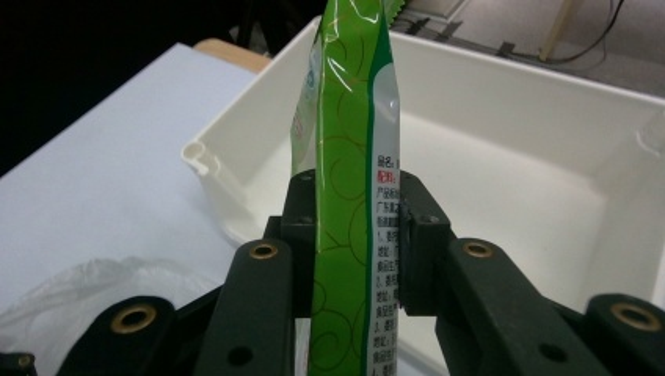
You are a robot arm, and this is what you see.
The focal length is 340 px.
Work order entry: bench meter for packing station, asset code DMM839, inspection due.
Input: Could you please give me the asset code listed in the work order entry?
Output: DMM839
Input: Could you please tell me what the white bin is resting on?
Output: The white bin is resting on a pale tabletop.
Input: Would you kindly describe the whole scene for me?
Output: A black two-fingered gripper is holding a shiny green packet with printed Chinese text on its side. Behind it is a white plastic bin on a pale table, with some clear, crumpled plastic at the lower left. The background at the upper left is very dark, and part of a floor shows at the upper right.
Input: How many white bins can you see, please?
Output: One white bin.
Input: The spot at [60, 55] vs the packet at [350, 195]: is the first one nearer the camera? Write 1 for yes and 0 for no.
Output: 0
